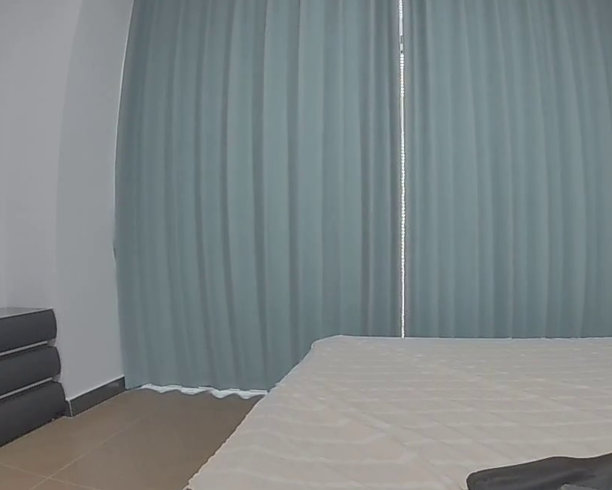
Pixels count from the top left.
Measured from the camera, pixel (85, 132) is 2035 mm away.
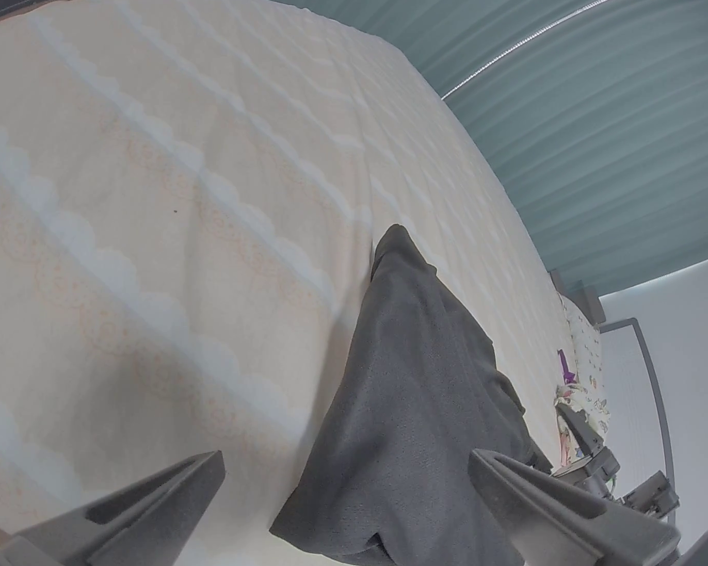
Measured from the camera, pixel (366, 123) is 307 mm away.
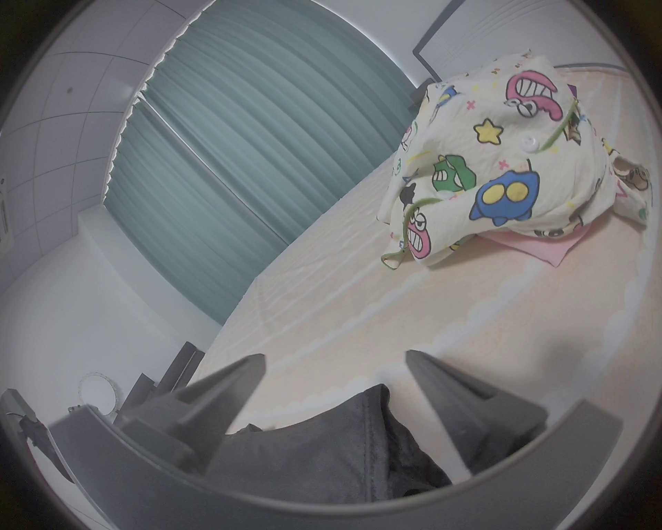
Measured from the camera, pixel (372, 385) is 126 mm away.
